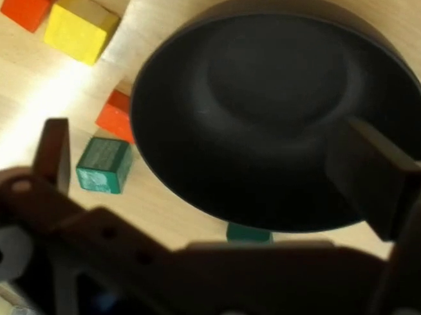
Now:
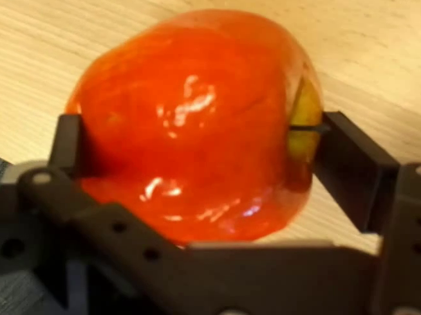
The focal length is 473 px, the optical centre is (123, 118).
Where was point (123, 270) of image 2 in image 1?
on the gripper
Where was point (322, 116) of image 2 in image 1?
moved
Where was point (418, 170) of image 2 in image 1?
on the gripper
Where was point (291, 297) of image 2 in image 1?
on the gripper
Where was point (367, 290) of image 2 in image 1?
on the gripper
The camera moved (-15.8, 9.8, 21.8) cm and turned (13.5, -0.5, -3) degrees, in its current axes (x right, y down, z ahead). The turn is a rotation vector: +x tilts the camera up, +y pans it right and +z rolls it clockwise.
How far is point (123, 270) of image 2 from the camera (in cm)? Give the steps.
In image 1: it moves with the camera, so can't triangulate
Depth ~ 8.1 cm
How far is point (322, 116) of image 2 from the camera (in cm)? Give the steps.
In image 1: it moved, so can't triangulate
Depth ~ 15.8 cm
